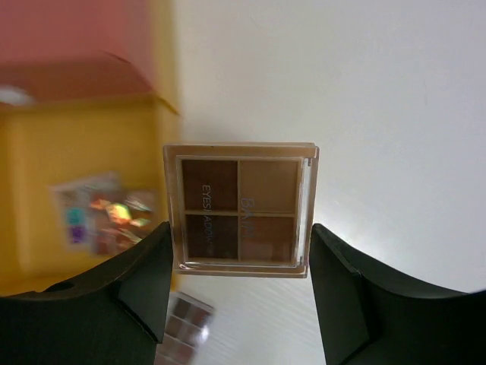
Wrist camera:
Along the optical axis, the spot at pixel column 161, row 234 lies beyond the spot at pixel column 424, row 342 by 2.7 inches.
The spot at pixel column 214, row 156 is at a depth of 4.8 inches.
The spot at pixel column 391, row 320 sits 2.5 inches from the camera.
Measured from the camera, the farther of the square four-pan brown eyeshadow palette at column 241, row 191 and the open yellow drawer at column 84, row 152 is the open yellow drawer.
